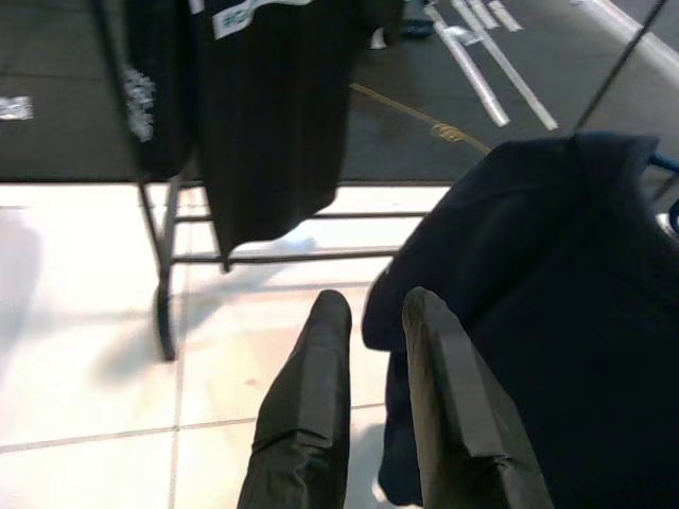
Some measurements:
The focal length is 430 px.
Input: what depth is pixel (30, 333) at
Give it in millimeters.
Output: Estimated at 786 mm.
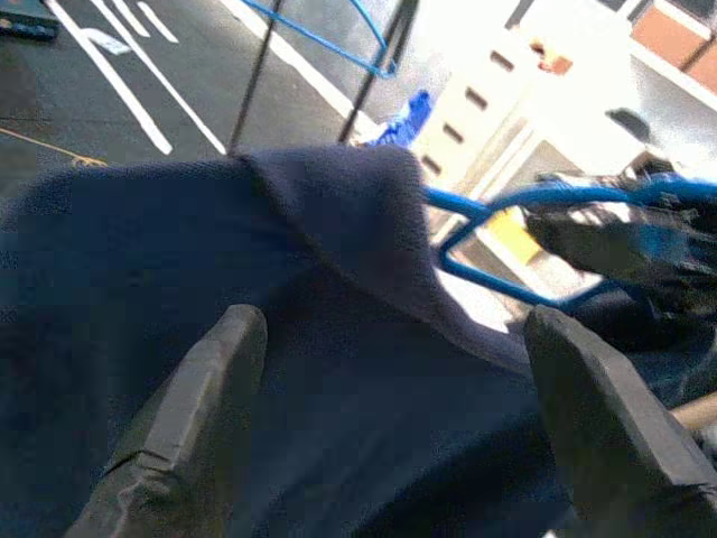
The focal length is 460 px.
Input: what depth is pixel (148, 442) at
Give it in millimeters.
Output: Estimated at 62 mm.
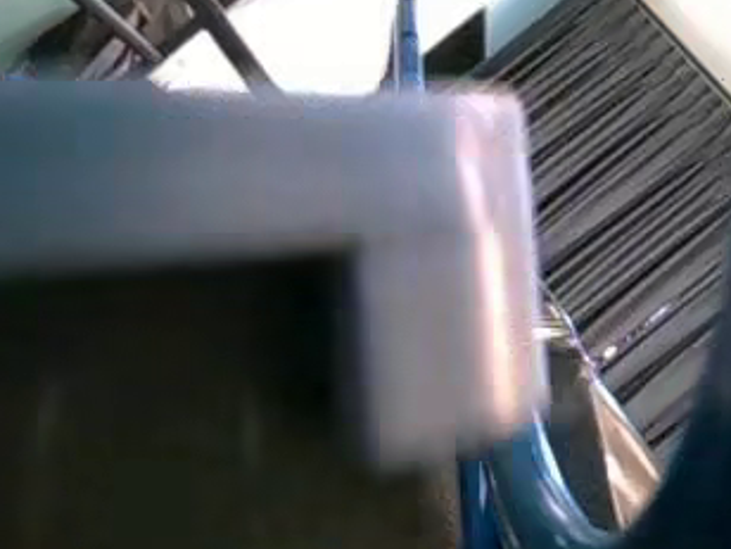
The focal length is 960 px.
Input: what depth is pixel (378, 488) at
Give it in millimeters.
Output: Estimated at 75 mm.
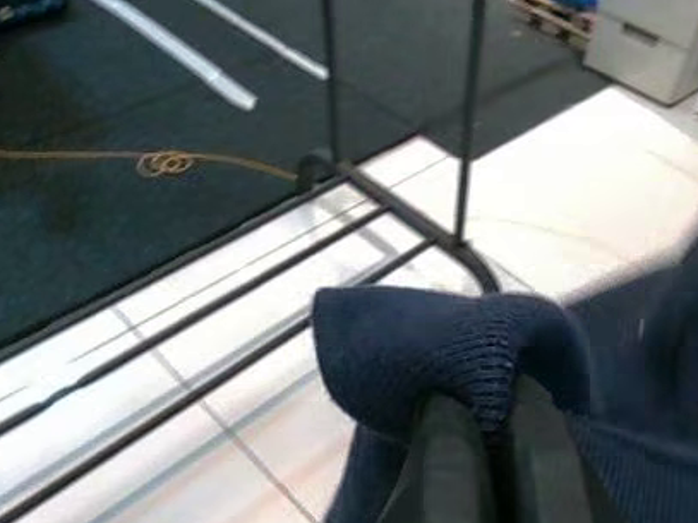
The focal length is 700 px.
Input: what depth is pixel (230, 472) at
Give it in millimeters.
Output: Estimated at 904 mm.
